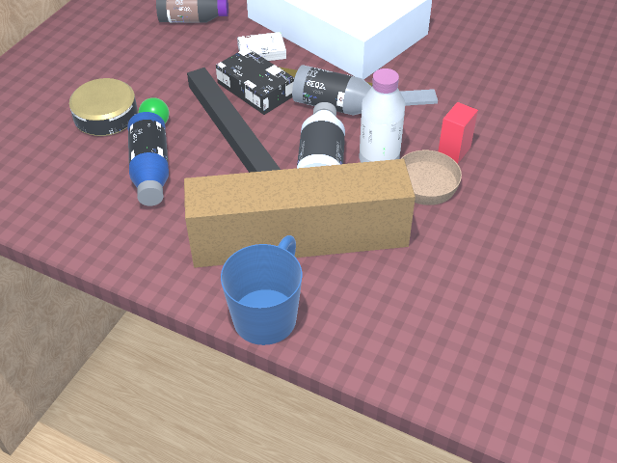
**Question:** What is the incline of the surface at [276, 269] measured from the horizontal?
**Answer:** 84°.

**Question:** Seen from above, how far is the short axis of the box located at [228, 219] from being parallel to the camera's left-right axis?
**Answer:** 83°.

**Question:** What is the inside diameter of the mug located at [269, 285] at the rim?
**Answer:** 3.1 inches.

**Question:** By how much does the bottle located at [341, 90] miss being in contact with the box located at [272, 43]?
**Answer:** 2.8 inches.

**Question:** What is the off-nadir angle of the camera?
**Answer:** 42°.

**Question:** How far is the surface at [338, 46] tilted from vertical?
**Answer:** 0°.

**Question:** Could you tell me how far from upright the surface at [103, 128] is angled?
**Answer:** 0°.

